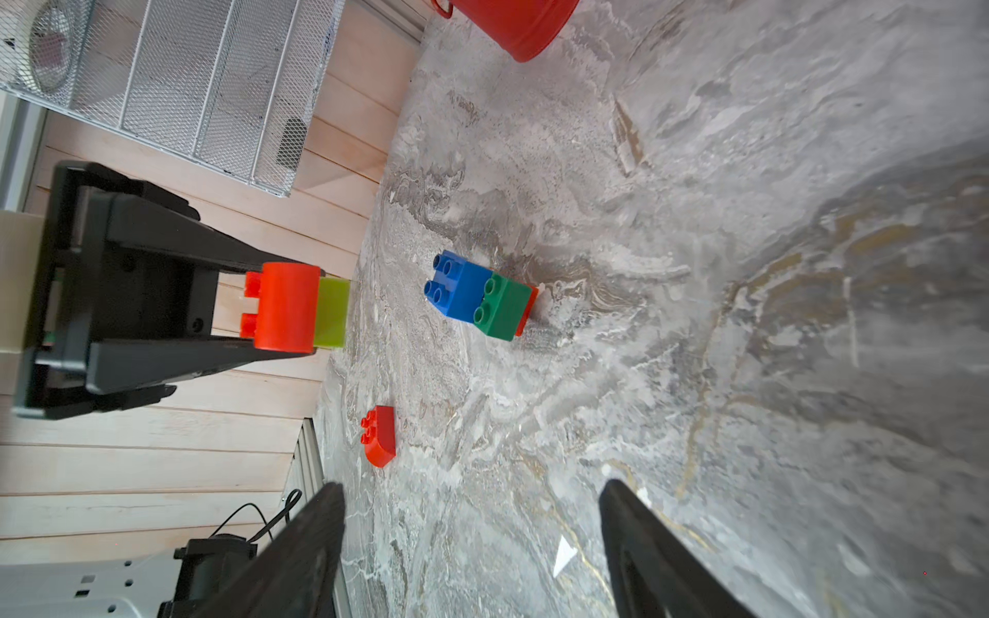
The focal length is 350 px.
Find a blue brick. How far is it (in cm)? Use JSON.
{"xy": [455, 290], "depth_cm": 19.9}
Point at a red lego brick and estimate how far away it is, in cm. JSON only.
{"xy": [379, 421], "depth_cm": 34.9}
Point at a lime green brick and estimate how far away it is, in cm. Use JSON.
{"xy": [335, 288], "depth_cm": 16.1}
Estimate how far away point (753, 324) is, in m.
0.126
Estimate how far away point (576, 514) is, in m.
0.167
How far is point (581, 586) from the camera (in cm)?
15.8
